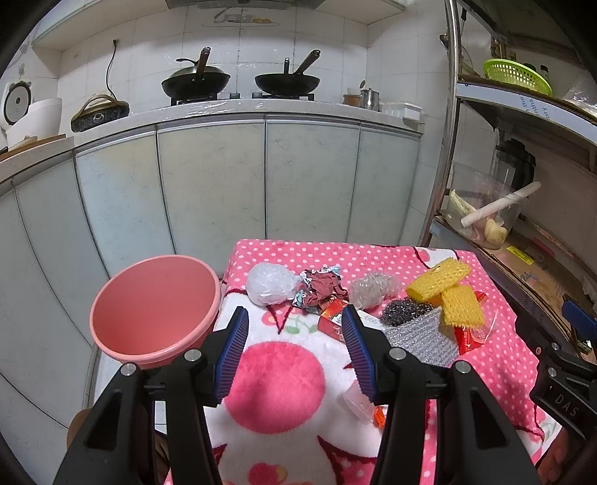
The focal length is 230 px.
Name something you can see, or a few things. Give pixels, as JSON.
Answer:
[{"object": "small clear wrapper", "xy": [352, 400]}]

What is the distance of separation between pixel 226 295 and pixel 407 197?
43.75 inches

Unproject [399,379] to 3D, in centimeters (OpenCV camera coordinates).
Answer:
(3.5, 4.3, 6.4)

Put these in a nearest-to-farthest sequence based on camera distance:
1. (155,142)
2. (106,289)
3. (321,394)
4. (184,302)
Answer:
(321,394) → (106,289) → (184,302) → (155,142)

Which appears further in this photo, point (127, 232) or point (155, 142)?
point (127, 232)

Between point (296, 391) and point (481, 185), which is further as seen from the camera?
point (481, 185)

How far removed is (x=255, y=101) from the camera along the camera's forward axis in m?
0.658

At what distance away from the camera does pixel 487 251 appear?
1.310 ft

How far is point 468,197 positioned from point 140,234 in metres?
1.129

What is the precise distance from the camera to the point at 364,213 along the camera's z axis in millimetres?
1070

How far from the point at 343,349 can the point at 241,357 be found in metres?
0.117

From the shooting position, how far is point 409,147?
0.944 m

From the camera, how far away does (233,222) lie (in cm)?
89.2

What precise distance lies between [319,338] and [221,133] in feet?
2.408

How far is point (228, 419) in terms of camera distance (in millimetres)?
167

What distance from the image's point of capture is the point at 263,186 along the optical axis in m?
0.852

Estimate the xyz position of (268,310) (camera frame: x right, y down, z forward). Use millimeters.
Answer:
(-37, 75, 296)

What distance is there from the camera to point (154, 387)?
62 mm
